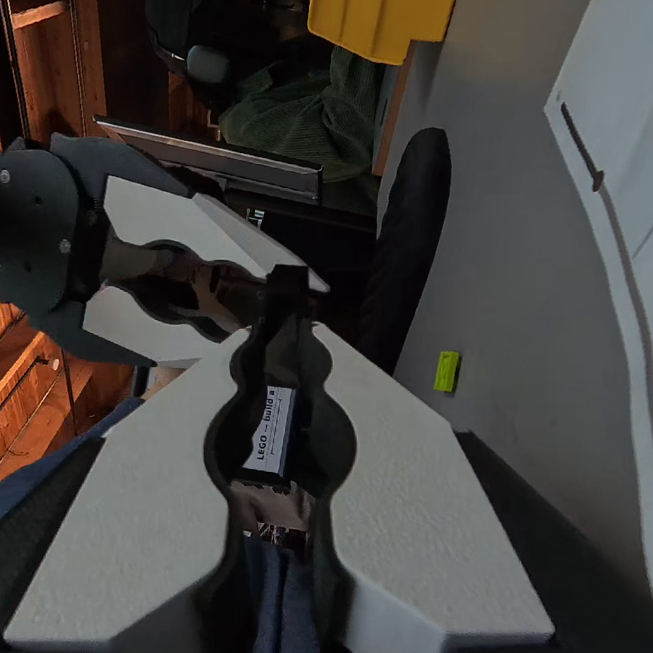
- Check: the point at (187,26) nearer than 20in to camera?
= no
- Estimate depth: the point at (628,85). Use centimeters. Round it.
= 14
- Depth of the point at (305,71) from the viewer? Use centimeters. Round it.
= 115
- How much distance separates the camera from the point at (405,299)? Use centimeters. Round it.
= 34
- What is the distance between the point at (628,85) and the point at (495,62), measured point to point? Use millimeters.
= 149
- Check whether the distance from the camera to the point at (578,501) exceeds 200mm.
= no
